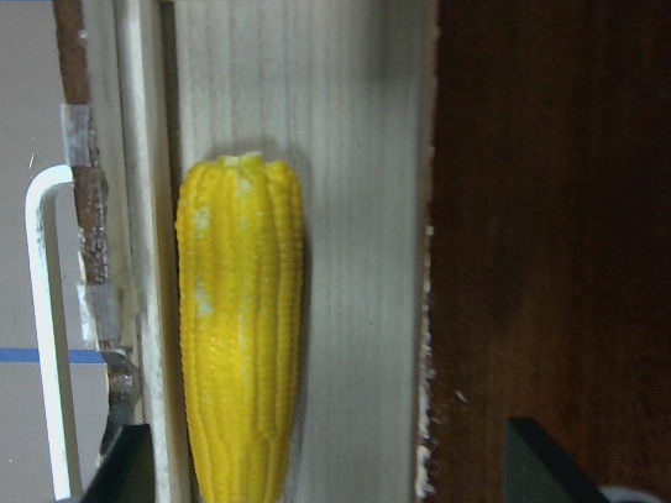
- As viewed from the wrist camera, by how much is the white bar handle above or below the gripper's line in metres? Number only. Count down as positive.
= -0.062
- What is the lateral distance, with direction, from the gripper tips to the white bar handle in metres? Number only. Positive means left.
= 0.110
